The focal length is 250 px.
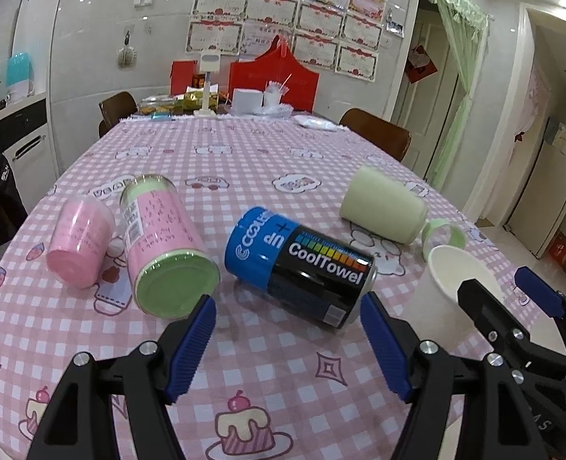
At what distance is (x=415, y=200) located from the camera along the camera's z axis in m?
0.28

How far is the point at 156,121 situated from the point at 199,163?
38.2cm

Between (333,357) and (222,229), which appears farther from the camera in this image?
(222,229)

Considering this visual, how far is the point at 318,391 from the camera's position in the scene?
151 millimetres

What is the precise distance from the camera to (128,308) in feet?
0.58

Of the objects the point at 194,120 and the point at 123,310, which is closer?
the point at 123,310

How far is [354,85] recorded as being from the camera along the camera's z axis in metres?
1.29

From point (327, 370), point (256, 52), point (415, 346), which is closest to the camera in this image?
point (415, 346)

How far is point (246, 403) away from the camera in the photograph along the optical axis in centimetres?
13.7

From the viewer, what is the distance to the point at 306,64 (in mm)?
1154

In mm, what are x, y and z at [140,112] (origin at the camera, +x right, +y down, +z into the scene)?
(-517, -424, 726)

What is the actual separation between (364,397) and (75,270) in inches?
10.15

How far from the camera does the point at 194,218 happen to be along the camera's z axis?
0.964 ft

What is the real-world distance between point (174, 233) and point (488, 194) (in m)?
2.53

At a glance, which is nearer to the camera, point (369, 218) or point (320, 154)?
point (369, 218)

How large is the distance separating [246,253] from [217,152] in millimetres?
354

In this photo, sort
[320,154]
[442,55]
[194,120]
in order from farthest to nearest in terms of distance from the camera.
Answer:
1. [442,55]
2. [194,120]
3. [320,154]

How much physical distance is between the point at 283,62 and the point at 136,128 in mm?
726

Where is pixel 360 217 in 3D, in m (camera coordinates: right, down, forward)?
(0.098, -0.016, 0.308)

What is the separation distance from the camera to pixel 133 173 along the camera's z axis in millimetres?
361

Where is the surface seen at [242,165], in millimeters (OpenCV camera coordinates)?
(-74, -118, 444)

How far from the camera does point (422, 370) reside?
6.3 cm

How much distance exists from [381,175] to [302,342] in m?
0.23
